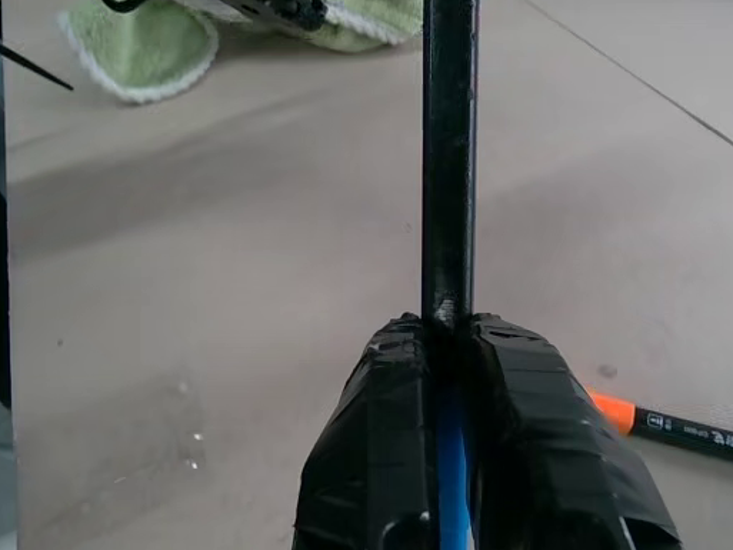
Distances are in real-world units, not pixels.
The vector from the spot at (215, 97) to the spot at (457, 212) has a length of 31.9 cm.
The spot at (720, 142) appears at a camera distance of 30.9 cm.
The distance separating the spot at (732, 347) and the spot at (47, 239) is roughly 33.2 cm.
The spot at (592, 147) and the spot at (137, 325) are 25.5 cm apart.
The extra depth of the spot at (592, 147) over the spot at (732, 347) is 8.9 cm.
Between the spot at (457, 212) and the spot at (215, 97), the nearer to the camera turns out to be the spot at (457, 212).
Measured from the camera, the spot at (47, 239) is 30.2 cm away.
